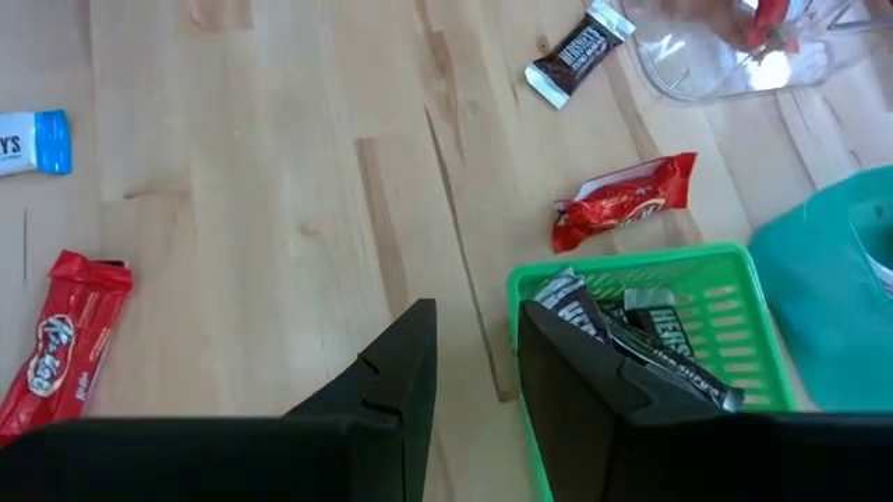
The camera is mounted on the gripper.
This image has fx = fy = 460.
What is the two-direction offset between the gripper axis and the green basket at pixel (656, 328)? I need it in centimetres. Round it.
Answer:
Right: 9 cm / down: 6 cm.
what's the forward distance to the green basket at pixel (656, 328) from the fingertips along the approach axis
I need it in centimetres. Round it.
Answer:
10 cm.
